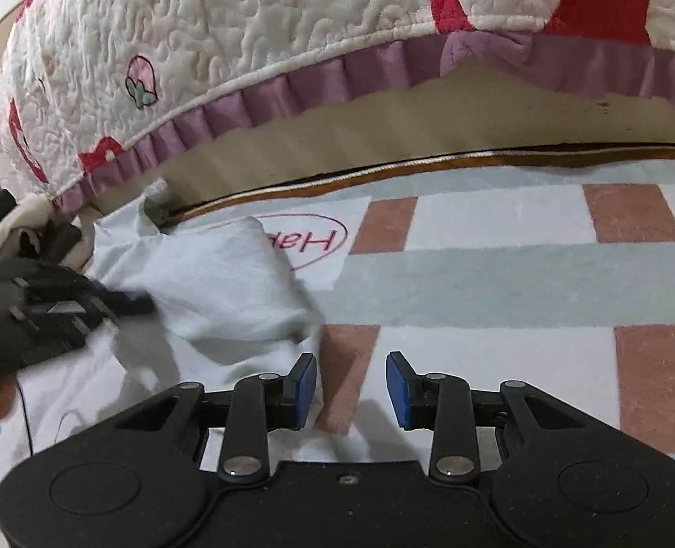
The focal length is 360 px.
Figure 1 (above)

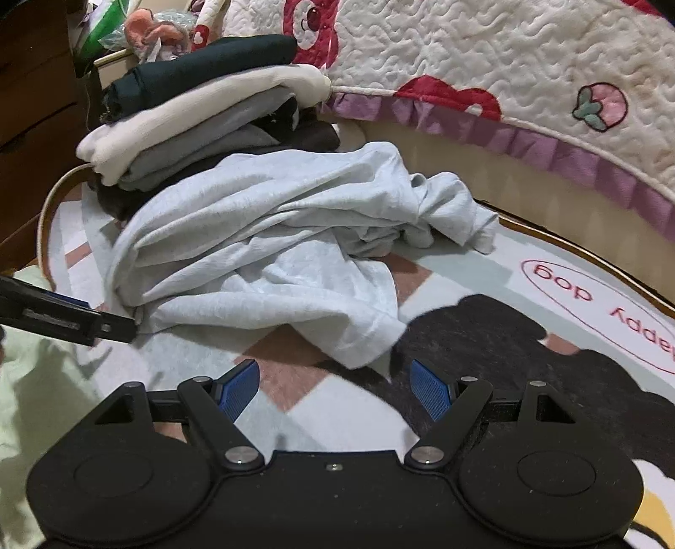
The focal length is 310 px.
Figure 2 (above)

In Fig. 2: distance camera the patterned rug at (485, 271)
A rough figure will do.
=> 31 centimetres.
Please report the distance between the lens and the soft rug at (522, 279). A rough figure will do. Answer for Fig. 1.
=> 20 centimetres.
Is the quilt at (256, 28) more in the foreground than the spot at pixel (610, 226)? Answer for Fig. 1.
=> No.
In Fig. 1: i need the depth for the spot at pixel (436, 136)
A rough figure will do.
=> 31 centimetres.
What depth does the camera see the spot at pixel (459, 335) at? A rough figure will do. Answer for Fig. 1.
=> 19 centimetres.
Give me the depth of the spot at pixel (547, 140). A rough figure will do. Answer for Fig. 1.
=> 26 centimetres.
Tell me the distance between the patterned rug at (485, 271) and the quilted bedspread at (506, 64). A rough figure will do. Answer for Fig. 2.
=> 27 centimetres.
